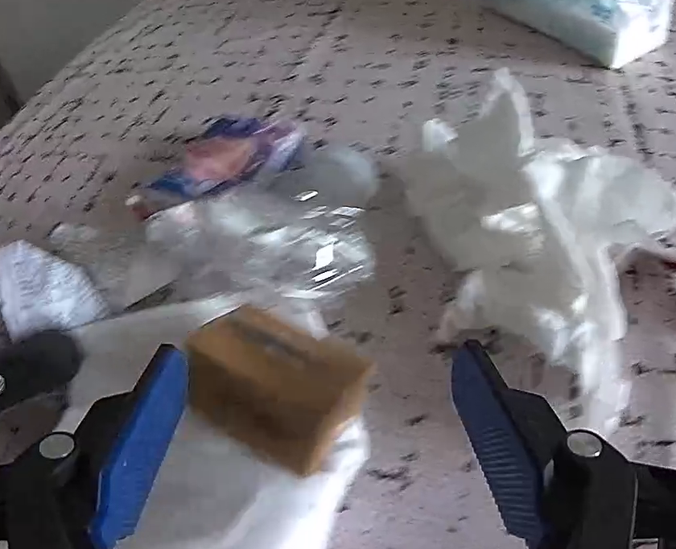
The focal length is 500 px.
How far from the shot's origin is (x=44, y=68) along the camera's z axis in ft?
4.216

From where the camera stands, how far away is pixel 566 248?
0.151m

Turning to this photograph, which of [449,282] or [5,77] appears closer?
[449,282]

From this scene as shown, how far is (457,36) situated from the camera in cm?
32.9

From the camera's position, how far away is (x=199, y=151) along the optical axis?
24.4 cm

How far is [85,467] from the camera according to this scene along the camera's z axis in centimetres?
7.5

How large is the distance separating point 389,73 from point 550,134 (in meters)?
0.116

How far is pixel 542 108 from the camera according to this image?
0.265 m

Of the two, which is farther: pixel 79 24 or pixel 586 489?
pixel 79 24

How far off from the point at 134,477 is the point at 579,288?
14.1 cm

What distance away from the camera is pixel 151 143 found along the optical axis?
0.295 meters

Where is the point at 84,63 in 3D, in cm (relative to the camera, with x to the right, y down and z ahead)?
(-24.9, -20.2, 40.6)

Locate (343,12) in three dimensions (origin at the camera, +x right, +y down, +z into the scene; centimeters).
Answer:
(0.6, -22.0, 37.6)

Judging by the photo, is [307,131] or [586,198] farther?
[307,131]

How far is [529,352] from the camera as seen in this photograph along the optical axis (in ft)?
0.585

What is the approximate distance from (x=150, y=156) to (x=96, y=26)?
1.166 meters

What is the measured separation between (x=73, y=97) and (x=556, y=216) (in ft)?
1.283

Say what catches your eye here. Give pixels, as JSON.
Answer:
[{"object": "small brown cardboard box", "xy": [276, 393]}, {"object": "white paper sheet", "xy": [236, 530]}, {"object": "crumpled white tissue", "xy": [542, 232]}]
